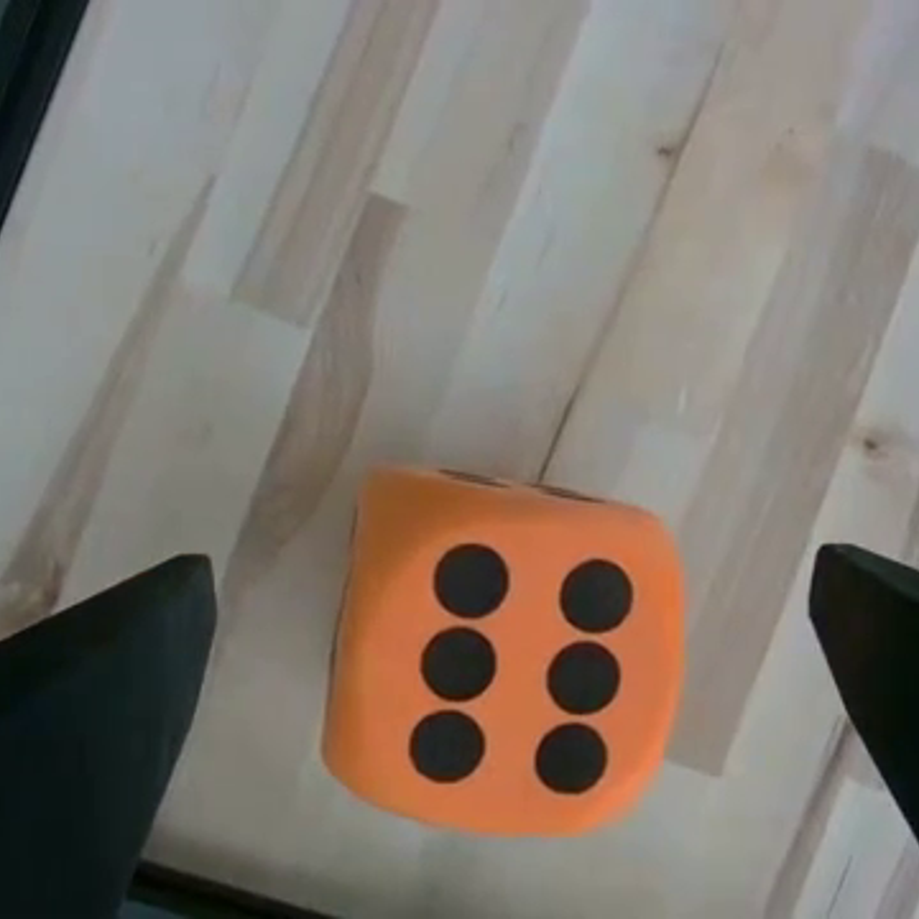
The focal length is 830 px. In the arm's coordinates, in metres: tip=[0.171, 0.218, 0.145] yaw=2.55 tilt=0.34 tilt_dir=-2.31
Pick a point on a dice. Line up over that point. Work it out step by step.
Dice: at (514, 611)
Going straight down, the gripper lands at: (483, 529)
Offset right in the picture ≈ 0.006 m
Offset up in the picture ≈ -0.019 m
Picture right, in the arm's axes = (cos(yaw), sin(yaw)) = (cos(2.55), sin(2.55)) = (-0.830, 0.558)
Picture up, in the arm's axes = (-sin(yaw), cos(yaw)) = (-0.558, -0.830)
Move = offset right × picture right + offset up × picture up = 0.006 × (-0.830, 0.558) + (-0.019) × (-0.558, -0.830) = (0.006, 0.019) m
New position = tip + move = (0.171, 0.218) + (0.006, 0.019) = (0.177, 0.237) m
Length of the move = √(0.006² + 0.019²) = 0.01992 m
Lined up before moving (within 0.02 m)? 0.01992 < 0.02, so yes
